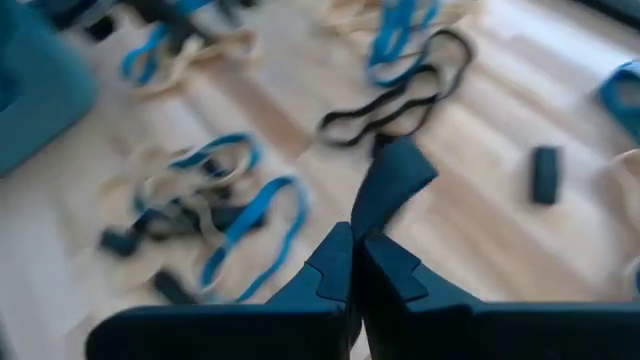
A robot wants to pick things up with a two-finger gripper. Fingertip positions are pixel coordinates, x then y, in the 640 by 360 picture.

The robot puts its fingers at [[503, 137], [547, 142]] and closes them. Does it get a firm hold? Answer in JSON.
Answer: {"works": false, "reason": "slips"}

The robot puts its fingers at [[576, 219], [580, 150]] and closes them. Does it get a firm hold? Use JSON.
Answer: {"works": false, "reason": "misses"}

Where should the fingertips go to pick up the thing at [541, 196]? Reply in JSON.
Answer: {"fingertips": [[522, 174], [569, 180]]}

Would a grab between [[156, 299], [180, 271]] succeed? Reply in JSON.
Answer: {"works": true}

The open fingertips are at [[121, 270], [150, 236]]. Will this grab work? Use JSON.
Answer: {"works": false, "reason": "misses"}

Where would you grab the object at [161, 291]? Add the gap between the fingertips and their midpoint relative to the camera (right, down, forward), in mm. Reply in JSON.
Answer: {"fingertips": [[147, 301], [181, 266]], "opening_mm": 49, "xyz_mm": [-169, 108, 337]}

